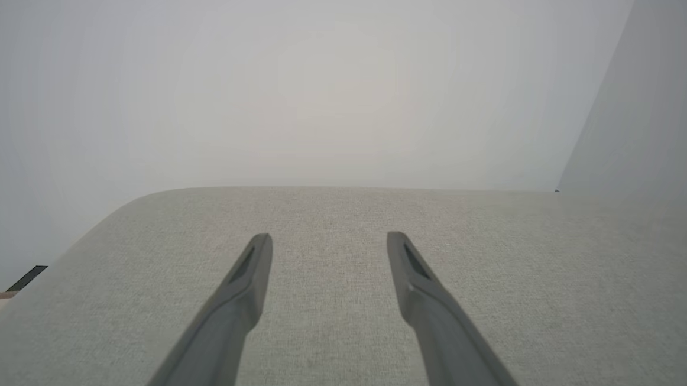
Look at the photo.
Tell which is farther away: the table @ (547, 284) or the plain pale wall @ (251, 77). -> plain pale wall
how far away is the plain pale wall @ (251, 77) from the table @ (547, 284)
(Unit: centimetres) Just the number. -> 55.9
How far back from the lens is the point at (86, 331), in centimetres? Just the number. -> 22.7
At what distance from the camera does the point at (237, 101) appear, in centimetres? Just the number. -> 57.3
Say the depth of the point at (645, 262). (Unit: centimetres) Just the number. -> 30.8
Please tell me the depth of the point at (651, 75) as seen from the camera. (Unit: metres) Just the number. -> 0.529
